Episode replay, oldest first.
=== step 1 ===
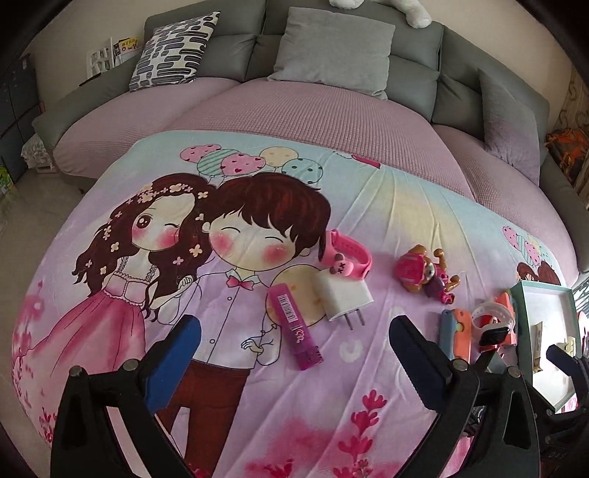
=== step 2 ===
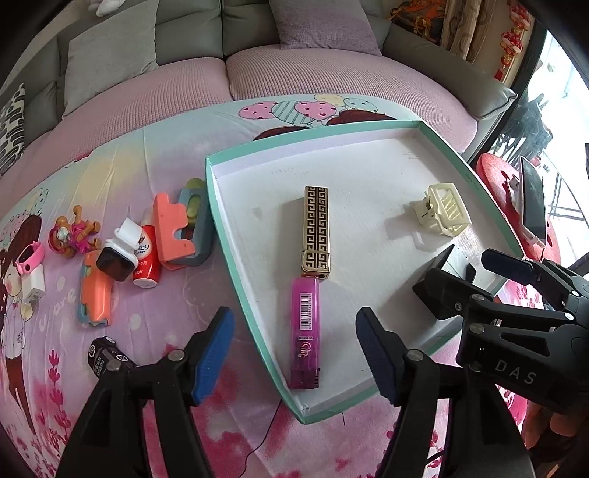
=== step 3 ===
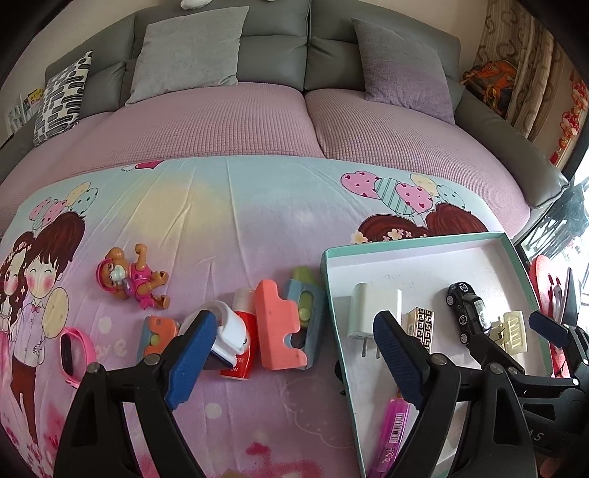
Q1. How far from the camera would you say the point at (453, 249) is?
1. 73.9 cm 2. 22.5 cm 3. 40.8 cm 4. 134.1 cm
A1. 2.

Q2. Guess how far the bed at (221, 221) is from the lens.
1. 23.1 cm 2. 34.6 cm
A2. 1.

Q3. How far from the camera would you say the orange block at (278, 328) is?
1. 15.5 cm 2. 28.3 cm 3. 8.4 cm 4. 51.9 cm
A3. 1.

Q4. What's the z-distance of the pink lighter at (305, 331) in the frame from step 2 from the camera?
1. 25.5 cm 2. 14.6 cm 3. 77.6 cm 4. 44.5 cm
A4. 2.

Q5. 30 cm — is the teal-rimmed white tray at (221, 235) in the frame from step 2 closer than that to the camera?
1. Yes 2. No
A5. 1.

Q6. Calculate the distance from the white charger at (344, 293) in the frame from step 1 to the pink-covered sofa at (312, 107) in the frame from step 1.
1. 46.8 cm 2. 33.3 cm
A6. 1.

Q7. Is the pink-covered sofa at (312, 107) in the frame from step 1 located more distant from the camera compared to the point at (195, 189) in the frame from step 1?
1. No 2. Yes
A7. 2.

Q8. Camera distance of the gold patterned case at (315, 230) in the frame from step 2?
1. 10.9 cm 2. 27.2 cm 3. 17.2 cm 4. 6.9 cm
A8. 3.

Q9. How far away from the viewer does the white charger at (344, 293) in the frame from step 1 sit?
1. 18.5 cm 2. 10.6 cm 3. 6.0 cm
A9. 1.

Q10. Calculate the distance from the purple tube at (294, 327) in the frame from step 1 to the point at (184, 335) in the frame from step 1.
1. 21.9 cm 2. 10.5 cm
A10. 2.

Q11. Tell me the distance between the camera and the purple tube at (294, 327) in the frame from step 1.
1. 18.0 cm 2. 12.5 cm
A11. 1.

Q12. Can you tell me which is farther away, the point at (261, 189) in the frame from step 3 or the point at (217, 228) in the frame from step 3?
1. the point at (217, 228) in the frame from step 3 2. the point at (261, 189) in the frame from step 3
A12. 2.

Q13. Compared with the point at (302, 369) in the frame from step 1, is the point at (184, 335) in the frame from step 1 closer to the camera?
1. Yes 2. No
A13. 1.

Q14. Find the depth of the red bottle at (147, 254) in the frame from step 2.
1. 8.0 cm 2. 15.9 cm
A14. 2.

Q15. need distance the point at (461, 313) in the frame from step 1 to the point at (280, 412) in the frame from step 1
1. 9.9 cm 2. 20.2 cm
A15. 2.

